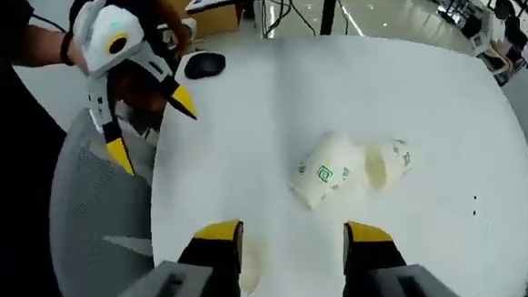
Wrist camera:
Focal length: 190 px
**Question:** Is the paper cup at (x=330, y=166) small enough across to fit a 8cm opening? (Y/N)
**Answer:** Y

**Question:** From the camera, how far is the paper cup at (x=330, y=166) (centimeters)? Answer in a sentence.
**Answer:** From the viewpoint of this photo, the paper cup at (x=330, y=166) is 21.9cm away.

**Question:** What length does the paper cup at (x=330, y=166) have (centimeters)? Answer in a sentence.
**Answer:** Lengthwise, the paper cup at (x=330, y=166) comes in at around 9.3cm.

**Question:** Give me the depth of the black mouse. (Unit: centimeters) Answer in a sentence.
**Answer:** In camera coordinates, the black mouse has a depth of 36.5cm.

